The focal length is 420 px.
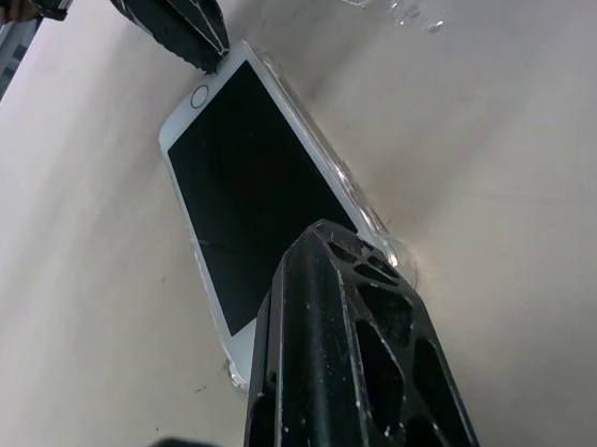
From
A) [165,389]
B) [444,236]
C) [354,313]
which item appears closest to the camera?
[354,313]

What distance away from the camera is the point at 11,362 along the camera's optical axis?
10.44 inches

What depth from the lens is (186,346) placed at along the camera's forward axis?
154 mm

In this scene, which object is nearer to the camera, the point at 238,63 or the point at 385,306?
the point at 385,306

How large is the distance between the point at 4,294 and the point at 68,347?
138 millimetres

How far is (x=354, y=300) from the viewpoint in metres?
0.065

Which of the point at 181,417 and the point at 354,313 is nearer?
the point at 354,313

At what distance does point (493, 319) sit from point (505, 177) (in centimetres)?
3.4

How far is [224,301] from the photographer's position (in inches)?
5.32

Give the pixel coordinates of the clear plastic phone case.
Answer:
[361, 200]

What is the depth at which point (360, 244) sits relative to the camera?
0.088 metres

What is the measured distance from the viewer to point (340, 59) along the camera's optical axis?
0.148 meters

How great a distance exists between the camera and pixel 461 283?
0.101m

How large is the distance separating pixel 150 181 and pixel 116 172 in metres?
0.046

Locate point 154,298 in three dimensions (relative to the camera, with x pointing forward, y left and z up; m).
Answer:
(0.178, 0.061, -0.032)

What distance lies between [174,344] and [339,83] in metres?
0.113

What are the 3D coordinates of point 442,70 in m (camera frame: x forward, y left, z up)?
(0.122, -0.041, 0.044)

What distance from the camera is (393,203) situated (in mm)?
118
